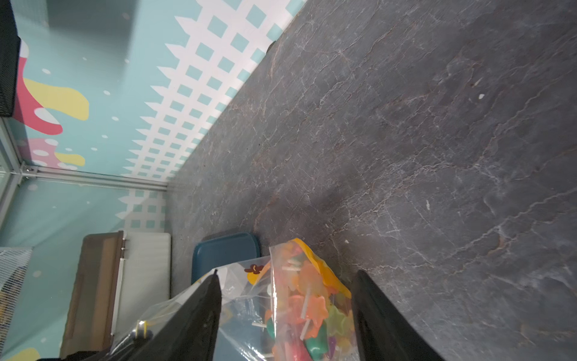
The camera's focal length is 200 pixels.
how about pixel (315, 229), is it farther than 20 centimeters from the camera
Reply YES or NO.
YES.
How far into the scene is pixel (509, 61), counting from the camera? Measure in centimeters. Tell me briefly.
From the lens, pixel (509, 61) is about 15.1 centimeters away.
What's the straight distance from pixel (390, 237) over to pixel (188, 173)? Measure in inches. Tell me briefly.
The segment joining pixel (390, 237) and pixel (188, 173) has a length of 25.1 inches.
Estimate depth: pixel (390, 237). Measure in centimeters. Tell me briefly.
Relative to the camera, pixel (390, 237) sits at a depth of 19.3 centimeters.
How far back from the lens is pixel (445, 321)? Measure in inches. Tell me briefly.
The range from the camera to pixel (445, 321) is 6.1 inches.
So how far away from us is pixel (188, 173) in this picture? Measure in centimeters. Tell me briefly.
In this image, the depth of pixel (188, 173) is roughly 67.1 centimeters.
